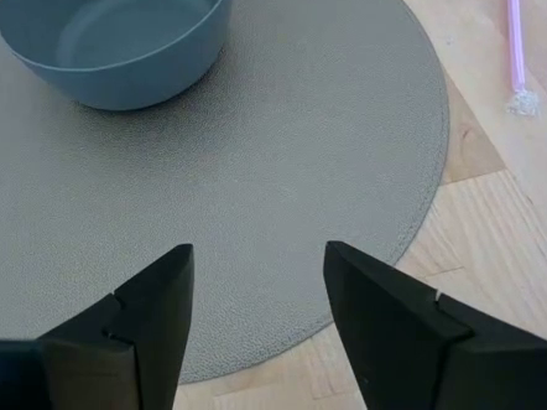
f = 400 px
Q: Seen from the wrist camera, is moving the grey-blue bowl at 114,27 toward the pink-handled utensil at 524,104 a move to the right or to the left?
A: right
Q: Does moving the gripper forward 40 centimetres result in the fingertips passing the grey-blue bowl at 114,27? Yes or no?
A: yes
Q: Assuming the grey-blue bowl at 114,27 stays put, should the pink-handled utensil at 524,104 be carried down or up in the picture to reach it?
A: up
